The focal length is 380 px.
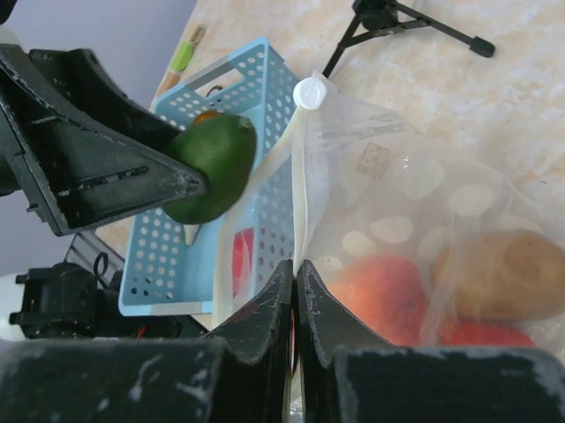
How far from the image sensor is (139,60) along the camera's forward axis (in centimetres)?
75.5

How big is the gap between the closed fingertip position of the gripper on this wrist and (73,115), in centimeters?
14.2

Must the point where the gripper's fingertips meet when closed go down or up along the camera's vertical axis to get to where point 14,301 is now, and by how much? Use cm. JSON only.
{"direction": "down", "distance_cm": 7.6}

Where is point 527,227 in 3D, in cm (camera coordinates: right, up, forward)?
(18.1, -1.2, 27.0)

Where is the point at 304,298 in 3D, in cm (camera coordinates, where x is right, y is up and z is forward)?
(0.6, -2.4, 10.3)

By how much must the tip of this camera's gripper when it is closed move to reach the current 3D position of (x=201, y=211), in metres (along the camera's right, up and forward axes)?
(-0.055, 0.022, 0.091)

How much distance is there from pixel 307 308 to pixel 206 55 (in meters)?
0.646

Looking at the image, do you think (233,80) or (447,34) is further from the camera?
(233,80)

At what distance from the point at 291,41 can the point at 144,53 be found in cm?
37.1

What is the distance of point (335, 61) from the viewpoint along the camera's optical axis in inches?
16.57

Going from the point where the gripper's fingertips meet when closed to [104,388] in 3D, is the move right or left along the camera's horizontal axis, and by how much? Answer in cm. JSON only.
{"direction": "left", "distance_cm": 2.0}

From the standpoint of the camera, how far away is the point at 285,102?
425mm

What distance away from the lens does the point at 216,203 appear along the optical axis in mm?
237

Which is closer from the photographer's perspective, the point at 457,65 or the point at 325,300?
the point at 325,300

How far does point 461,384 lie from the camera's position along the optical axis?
0.031m

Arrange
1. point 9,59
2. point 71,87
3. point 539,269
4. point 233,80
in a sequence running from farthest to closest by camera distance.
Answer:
point 233,80
point 71,87
point 539,269
point 9,59

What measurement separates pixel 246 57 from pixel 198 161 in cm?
26.3

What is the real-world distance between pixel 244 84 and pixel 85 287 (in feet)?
1.034

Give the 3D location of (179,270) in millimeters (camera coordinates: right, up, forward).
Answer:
(-134, -77, 510)

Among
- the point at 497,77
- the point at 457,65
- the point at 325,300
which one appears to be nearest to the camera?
the point at 325,300

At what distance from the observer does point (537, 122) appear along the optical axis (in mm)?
294

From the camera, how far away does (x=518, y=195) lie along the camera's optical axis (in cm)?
28.6

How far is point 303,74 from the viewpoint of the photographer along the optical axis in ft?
1.600

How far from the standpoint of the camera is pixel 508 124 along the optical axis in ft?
1.008

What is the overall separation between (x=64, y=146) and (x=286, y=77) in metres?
0.280

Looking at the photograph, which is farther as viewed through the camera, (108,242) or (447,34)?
(108,242)

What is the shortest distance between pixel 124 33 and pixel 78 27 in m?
0.079
